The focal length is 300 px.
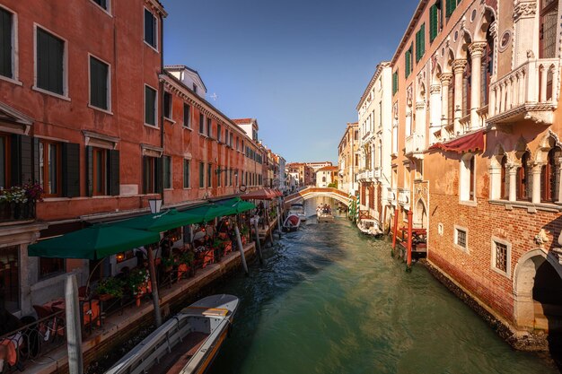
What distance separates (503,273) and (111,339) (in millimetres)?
9905

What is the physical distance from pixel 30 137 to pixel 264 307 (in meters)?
8.56

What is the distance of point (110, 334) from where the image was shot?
21.7 feet

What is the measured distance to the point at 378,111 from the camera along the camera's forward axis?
89.1 feet

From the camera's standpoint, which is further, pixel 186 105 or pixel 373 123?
pixel 373 123

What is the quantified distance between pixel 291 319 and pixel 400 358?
3.54m

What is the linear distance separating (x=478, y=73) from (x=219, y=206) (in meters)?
10.8

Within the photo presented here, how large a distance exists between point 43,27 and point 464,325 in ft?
44.8

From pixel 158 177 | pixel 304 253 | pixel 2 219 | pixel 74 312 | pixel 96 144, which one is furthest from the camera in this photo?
pixel 304 253

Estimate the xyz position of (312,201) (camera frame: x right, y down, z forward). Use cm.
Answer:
(794, 358, 7488)

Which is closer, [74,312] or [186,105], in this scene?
[74,312]

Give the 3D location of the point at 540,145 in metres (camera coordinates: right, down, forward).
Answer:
(5.89, -0.94, 6.83)

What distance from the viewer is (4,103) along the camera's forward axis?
19.9ft

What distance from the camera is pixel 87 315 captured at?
6.36m

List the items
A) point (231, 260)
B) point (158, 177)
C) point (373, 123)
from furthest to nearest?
point (373, 123)
point (231, 260)
point (158, 177)

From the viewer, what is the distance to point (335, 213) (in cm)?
4469

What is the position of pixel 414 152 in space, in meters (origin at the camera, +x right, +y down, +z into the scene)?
(6.78, -1.78, 15.29)

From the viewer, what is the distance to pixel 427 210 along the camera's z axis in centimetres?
1456

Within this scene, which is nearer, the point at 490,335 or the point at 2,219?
the point at 2,219

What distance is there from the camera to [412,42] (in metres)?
17.9

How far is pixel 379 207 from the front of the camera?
87.2 feet

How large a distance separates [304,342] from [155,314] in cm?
418

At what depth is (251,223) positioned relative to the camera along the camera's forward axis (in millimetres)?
20281
